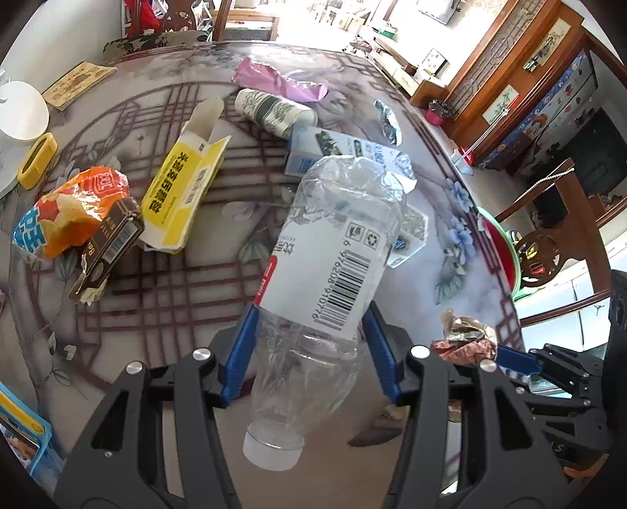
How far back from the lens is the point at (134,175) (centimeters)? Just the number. 20.1
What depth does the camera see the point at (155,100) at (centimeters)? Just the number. 25.4
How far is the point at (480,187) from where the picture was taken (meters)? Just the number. 1.837
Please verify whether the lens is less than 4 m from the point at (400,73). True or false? true
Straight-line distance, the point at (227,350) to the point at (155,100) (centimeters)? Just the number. 36.9
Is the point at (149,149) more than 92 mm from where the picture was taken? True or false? true
